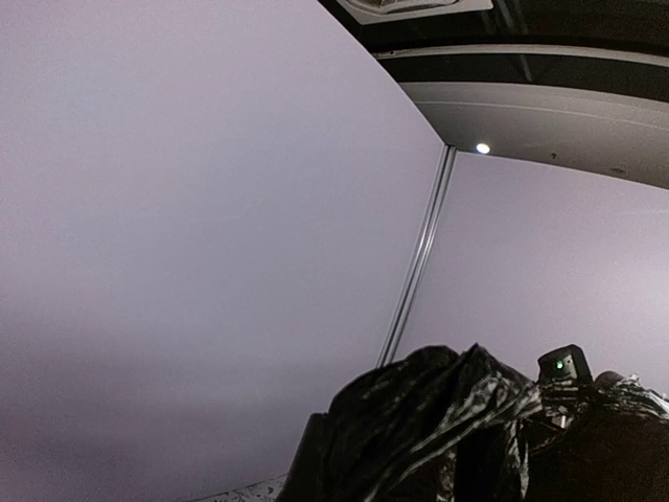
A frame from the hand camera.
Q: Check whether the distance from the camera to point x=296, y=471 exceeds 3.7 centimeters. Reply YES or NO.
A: YES
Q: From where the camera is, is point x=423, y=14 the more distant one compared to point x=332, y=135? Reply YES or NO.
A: YES
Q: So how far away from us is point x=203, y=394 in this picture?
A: From the viewpoint of this photo, point x=203, y=394 is 52.7 centimeters away.
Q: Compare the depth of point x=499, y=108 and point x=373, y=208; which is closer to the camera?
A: Between point x=499, y=108 and point x=373, y=208, the one more in the foreground is point x=373, y=208.
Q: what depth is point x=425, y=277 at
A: Point x=425, y=277 lies at roughly 93.0 centimeters from the camera.
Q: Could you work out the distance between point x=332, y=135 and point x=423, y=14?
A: In the real scene, point x=332, y=135 and point x=423, y=14 are separated by 177.9 centimeters, point to point.
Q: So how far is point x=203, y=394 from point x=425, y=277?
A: Measured point to point, point x=203, y=394 and point x=425, y=277 are 63.5 centimeters apart.
